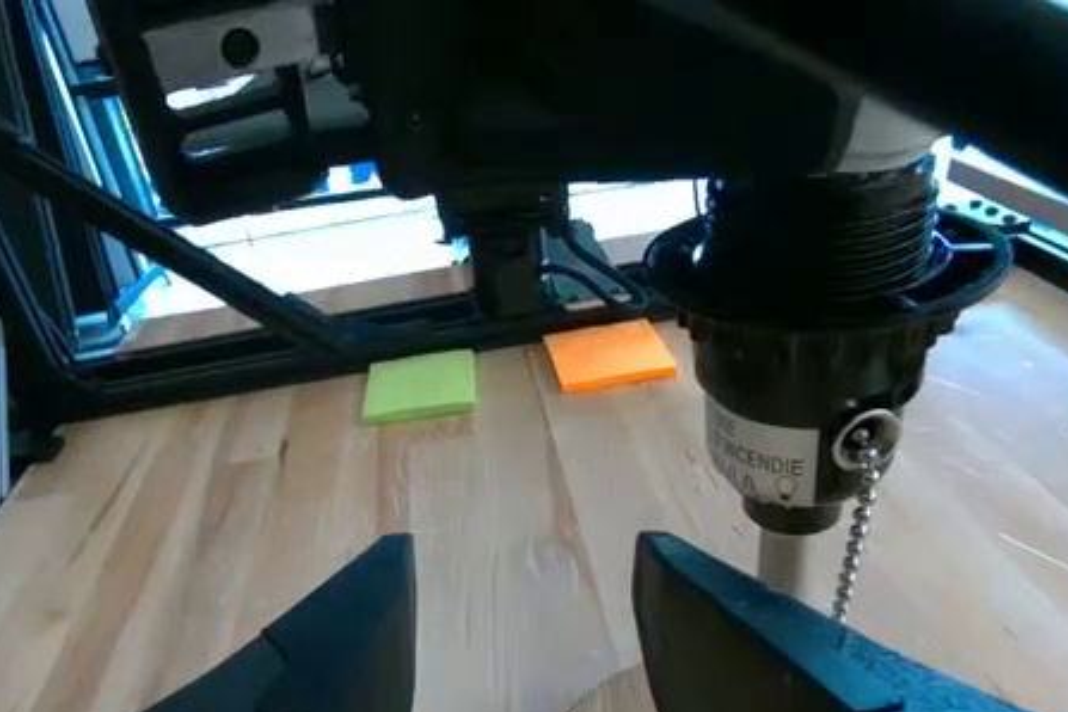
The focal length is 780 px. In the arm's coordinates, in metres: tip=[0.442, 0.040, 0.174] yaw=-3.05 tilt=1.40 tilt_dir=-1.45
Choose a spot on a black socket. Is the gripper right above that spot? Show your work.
Black socket: at (808, 359)
Where the gripper would land: below the picture
Offset right in the picture ≈ 0.062 m
Offset up in the picture ≈ 0.059 m
Picture right, in the arm's axes = (cos(yaw), sin(yaw)) = (cos(-3.05), sin(-3.05)) = (-0.996, -0.091)
Picture up, in the arm's axes = (-sin(yaw), cos(yaw)) = (0.091, -0.996)
Move = offset right × picture right + offset up × picture up = 0.062 × (-0.996, -0.091) + 0.059 × (0.091, -0.996) = (-0.056, -0.064) m
New position = tip + move = (0.442, 0.040) + (-0.056, -0.064) = (0.386, -0.024) m
Length of the move = √((-0.056)² + (-0.064)²) = 0.085 m
Lined up (within 0.02 m)? 0.085 ≥ 0.02, so no
